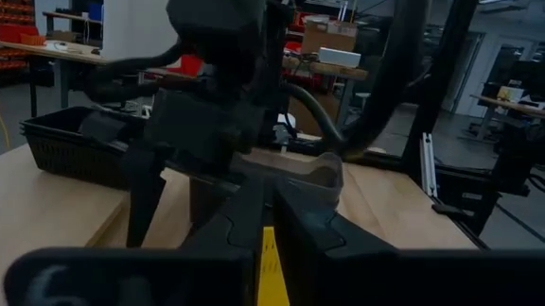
Report fingertip-to-black basket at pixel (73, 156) range. I need it in mm. Return JSON.
=> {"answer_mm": 359}
